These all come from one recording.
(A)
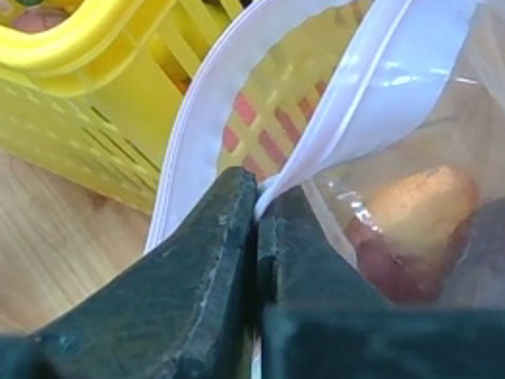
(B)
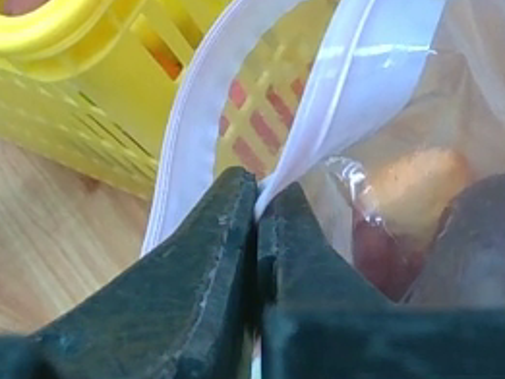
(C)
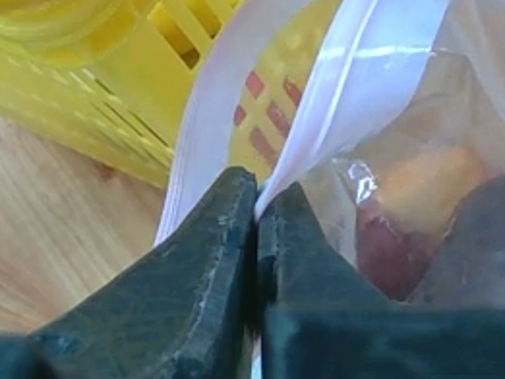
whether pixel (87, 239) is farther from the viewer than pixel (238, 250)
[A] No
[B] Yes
B
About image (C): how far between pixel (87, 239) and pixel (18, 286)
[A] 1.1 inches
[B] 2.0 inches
B
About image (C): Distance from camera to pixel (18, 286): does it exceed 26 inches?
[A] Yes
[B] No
B
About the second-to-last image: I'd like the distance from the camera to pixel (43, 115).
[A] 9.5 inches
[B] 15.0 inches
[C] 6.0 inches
B
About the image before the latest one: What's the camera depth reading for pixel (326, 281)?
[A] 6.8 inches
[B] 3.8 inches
B
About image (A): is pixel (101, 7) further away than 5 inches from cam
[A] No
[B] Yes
B
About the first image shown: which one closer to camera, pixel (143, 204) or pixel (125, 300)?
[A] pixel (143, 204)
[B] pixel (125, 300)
B
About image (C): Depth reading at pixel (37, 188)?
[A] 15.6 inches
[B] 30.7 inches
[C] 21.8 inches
C
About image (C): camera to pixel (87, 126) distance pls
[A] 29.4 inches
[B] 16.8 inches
B
